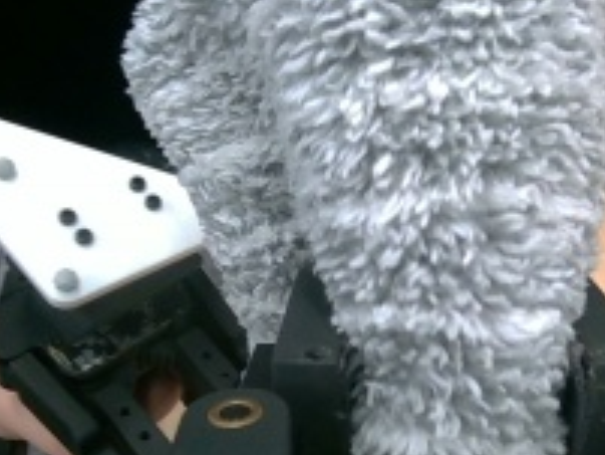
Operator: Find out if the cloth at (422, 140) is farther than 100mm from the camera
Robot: no
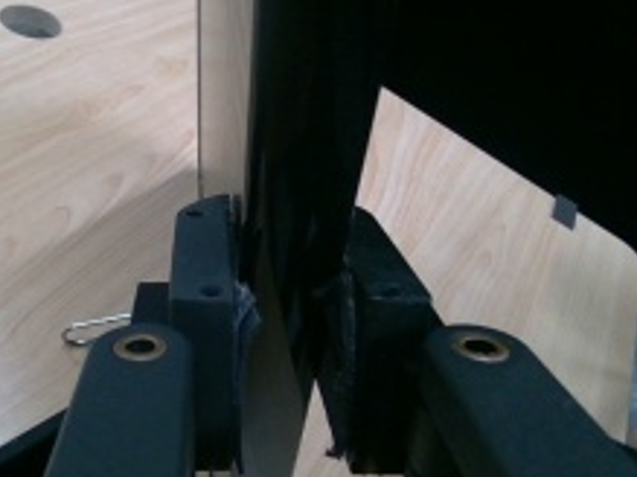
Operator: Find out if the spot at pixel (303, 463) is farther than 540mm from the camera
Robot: no
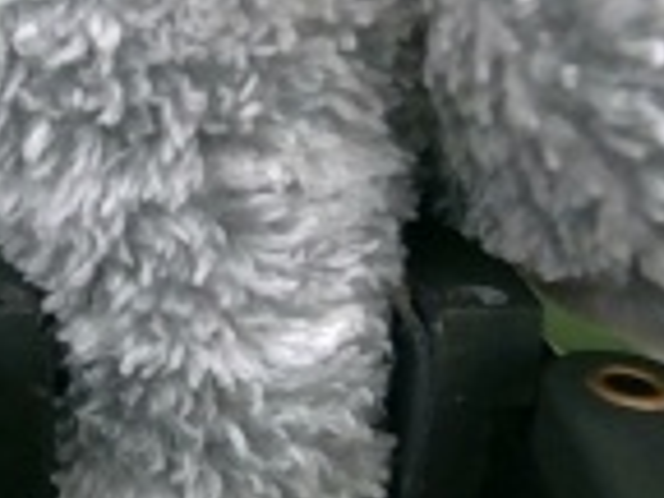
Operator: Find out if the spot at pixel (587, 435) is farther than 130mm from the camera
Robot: no
